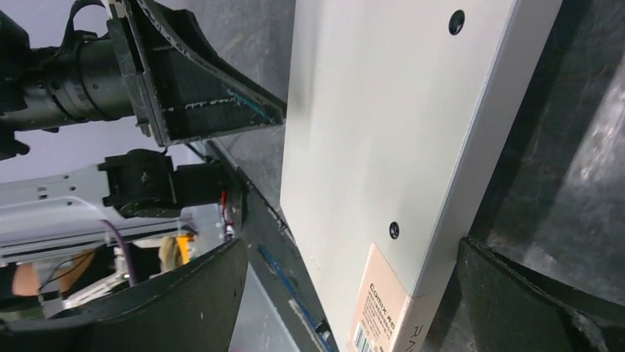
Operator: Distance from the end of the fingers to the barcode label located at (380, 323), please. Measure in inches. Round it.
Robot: Approximately 2 inches.
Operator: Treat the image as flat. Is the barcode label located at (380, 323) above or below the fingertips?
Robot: Below.
